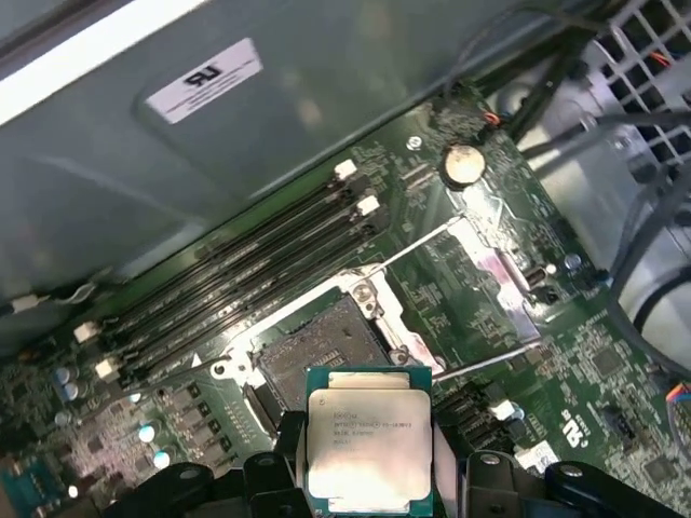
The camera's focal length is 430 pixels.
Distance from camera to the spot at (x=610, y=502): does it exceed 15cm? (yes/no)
No

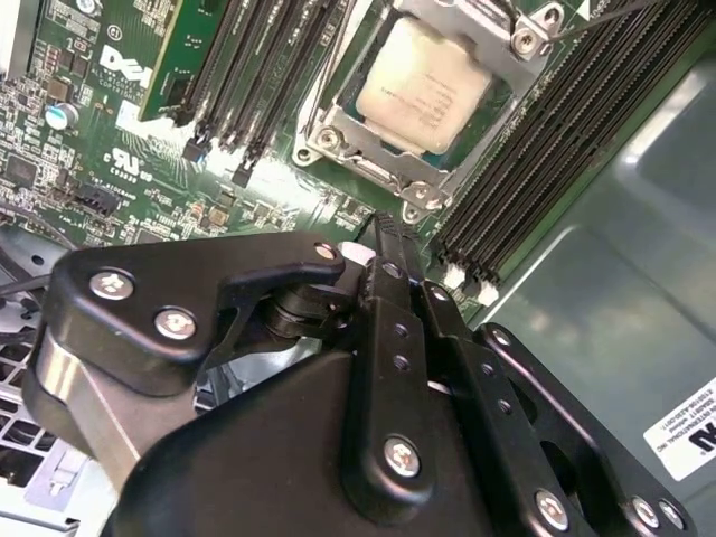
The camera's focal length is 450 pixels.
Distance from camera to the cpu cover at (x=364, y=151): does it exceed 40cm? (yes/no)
No

